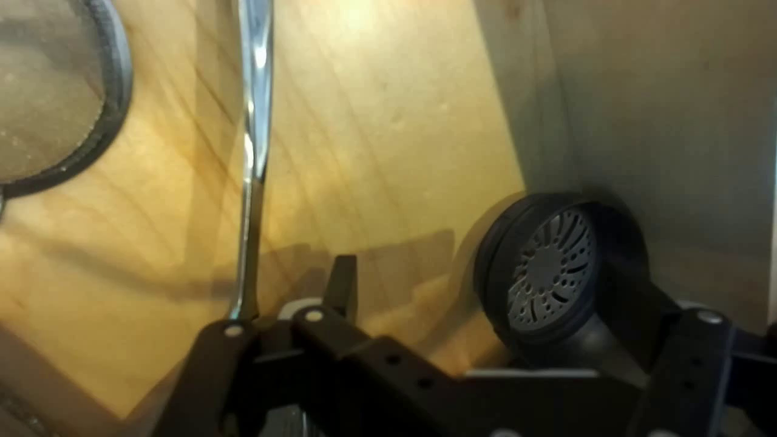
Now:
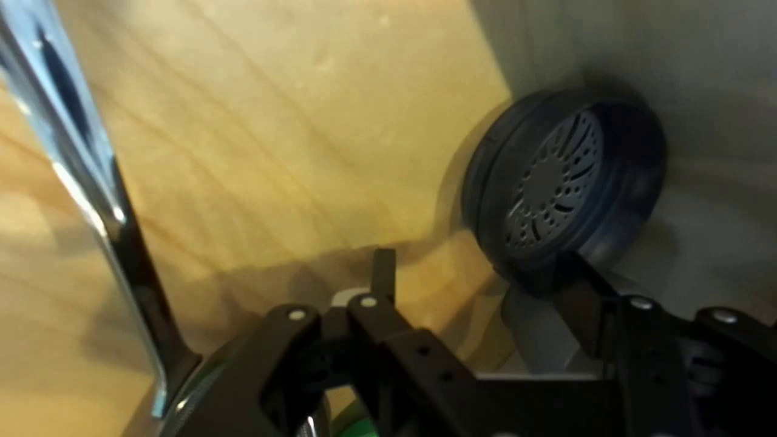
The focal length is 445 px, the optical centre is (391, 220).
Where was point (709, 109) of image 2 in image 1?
[678, 220]
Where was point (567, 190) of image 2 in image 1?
[563, 282]
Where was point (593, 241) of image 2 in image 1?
[584, 331]
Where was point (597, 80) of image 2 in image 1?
[594, 194]
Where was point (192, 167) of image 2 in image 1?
[290, 168]
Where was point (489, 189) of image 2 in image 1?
[499, 253]
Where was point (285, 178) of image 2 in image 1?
[348, 199]
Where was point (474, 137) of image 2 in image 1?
[492, 214]
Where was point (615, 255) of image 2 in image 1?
[602, 351]
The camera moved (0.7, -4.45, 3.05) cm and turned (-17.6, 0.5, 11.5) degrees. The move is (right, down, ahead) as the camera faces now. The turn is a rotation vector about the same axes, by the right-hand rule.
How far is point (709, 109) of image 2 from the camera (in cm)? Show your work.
In image 1: (678, 220)
Lens distortion: small
With the camera's turn undone = (678, 220) rotated by (17.6, -0.5, -11.5) degrees = (672, 18)
Disparity in y = 18 - 109 = -91 px
Pixels from centre = 18 - 220 = -202 px
Depth = (focal length · move down - pixels from centre · move ahead) / disparity = (445 · (-4.45) - (-202) · 3.05) / (-91) = (-1980.25 - (-616.1)) / (-91) = -1364.15 / (-91) = 15.0 cm
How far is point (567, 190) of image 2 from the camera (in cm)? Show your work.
In image 1: (563, 282)
Lens distortion: small
With the camera's turn undone = (563, 282) rotated by (17.6, -0.5, -11.5) degrees = (556, 109)
Disparity in y = 109 - 190 = -81 px
Pixels from centre = 109 - 220 = -111 px
Depth = (focal length · move down - pixels from centre · move ahead) / disparity = (445 · (-4.45) - (-111) · 3.05) / (-81) = (-1980.25 - (-338.55)) / (-81) = -1641.7 / (-81) = 20.3 cm
